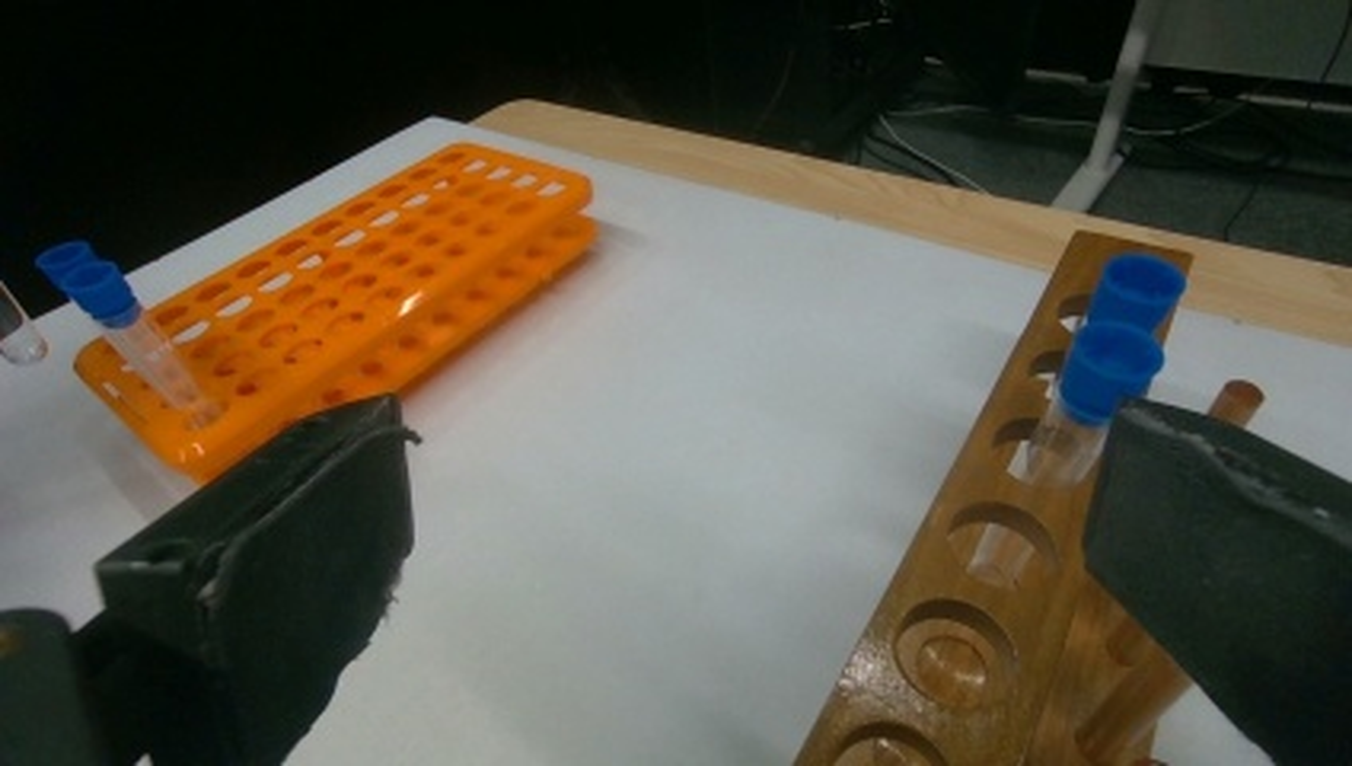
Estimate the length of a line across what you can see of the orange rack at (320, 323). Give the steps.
True size ≈ 23.9 cm
Edge pixels: (132, 427), (582, 180)
Apparent size = √((582 - 132)² + (427 - 180)²) = 513 px
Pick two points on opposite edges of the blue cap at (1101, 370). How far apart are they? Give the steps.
True size ≈ 2.1 cm
Edge pixels: (1065, 408), (1143, 329)
Apparent size = √((1143 - 1065)² + (408 - 329)²) = 111 px
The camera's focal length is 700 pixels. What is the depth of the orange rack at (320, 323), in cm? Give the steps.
Depth = focal length · true size / apparent size = 700 · 23.9 / 513 = 32.6 cm
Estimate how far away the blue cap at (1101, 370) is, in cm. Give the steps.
Depth = focal length · true size / apparent size = 700 · 2.1 / 111 = 13.2 cm
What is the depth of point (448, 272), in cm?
33.7
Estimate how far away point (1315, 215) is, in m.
1.35
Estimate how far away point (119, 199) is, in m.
0.94
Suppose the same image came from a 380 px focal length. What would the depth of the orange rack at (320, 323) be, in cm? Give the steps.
Depth = focal length · true size / apparent size = 380 · 23.9 / 513 = 17.7 cm
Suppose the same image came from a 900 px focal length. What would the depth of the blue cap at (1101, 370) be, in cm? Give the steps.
Depth = focal length · true size / apparent size = 900 · 2.1 / 111 = 17.0 cm
